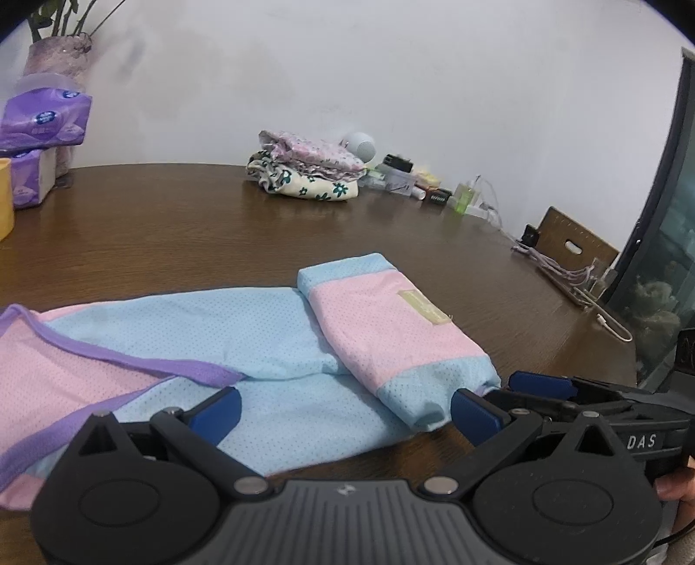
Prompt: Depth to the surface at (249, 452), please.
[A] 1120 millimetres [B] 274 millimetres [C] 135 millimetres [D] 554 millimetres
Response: C

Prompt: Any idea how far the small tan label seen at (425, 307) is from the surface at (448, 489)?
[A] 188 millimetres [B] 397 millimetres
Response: A

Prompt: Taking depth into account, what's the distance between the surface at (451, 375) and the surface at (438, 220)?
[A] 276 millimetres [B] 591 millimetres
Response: B

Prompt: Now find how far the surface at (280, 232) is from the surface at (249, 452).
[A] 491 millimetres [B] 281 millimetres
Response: B

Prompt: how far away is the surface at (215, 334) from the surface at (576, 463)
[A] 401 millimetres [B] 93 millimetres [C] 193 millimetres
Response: C

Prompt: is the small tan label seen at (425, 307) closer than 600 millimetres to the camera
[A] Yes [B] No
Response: A

